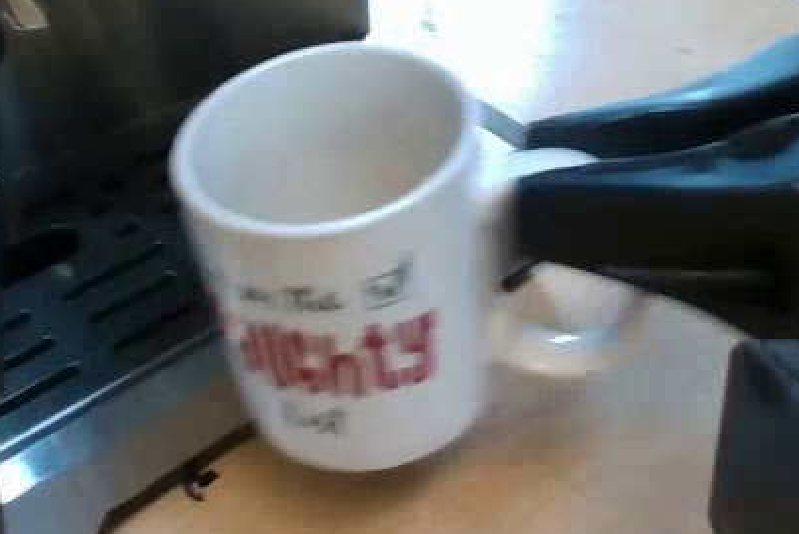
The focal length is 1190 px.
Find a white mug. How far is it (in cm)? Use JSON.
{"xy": [349, 227], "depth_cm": 28.0}
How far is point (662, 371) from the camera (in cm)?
47.2
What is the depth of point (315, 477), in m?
0.42
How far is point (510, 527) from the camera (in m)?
0.41
